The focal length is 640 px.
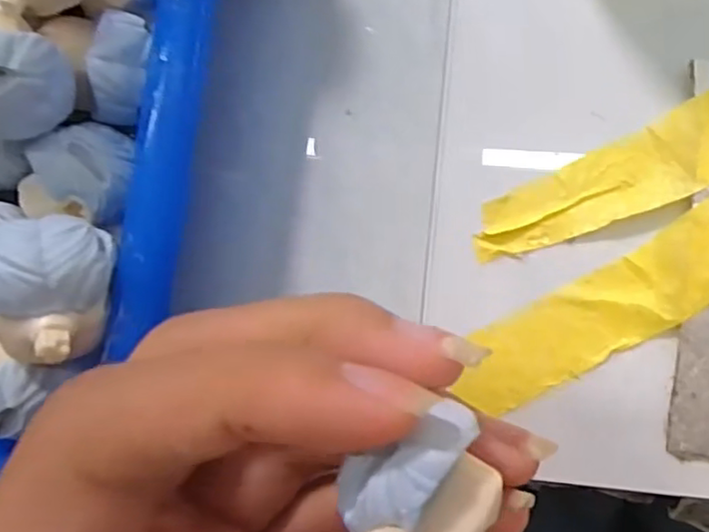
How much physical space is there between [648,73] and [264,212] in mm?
97

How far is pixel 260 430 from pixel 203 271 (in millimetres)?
68

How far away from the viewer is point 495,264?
0.487 feet

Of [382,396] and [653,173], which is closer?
[382,396]

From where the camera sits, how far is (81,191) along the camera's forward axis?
0.149 metres

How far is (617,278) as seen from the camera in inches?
5.50

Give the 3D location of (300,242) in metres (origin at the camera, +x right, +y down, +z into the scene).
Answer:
(-0.011, -0.006, 0.163)

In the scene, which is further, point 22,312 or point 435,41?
point 435,41

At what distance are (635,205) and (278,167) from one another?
8.5 cm

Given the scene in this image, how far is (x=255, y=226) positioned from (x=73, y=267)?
38 millimetres

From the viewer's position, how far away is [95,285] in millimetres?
140

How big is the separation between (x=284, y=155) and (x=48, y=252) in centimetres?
5.2

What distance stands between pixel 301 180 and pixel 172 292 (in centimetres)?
3.9

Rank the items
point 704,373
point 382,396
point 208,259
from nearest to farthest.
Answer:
point 382,396 < point 704,373 < point 208,259

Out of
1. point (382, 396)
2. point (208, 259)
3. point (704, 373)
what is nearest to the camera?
point (382, 396)

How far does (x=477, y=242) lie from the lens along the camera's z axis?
0.150m

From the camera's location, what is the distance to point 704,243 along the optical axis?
0.130 metres

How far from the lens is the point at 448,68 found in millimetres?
156

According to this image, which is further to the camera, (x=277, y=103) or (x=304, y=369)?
(x=277, y=103)

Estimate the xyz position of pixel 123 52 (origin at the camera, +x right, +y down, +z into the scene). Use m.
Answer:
(-0.046, -0.045, 0.149)

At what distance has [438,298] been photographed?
0.501 ft

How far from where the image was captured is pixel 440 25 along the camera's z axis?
157 mm

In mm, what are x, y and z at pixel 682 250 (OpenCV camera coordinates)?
(74, -3, 133)
